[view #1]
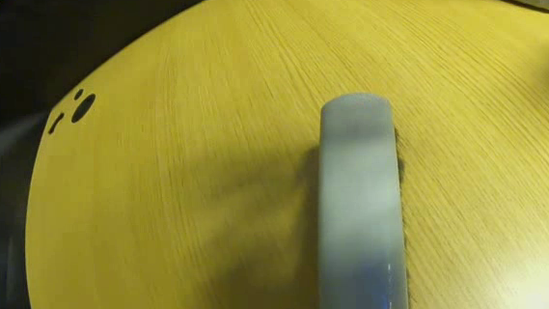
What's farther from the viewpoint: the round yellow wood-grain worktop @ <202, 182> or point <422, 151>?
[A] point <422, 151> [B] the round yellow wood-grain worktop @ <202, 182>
[B] the round yellow wood-grain worktop @ <202, 182>
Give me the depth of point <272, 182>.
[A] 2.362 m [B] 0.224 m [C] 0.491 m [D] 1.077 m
[B] 0.224 m
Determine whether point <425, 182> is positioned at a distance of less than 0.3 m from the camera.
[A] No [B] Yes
[B] Yes
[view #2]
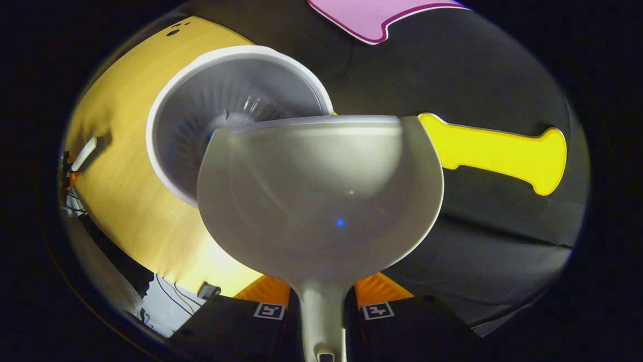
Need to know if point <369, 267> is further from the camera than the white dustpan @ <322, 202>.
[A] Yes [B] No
[B] No
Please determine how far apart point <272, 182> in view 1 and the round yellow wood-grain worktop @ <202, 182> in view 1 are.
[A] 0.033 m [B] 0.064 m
[B] 0.064 m
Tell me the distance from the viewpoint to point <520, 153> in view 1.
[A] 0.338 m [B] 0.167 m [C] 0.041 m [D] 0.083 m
[B] 0.167 m
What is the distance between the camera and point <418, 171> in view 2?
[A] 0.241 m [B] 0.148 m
[B] 0.148 m
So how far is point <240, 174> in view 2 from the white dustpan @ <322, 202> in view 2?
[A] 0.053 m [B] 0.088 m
[B] 0.088 m
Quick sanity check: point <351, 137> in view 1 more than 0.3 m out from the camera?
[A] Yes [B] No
[B] No
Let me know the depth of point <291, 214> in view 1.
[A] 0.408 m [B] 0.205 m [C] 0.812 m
[B] 0.205 m
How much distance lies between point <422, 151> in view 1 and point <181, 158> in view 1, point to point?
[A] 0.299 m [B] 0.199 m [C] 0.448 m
[B] 0.199 m
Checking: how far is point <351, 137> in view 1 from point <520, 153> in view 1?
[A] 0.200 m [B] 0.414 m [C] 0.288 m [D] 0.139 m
[D] 0.139 m
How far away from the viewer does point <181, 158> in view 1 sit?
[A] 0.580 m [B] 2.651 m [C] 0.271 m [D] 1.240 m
[C] 0.271 m
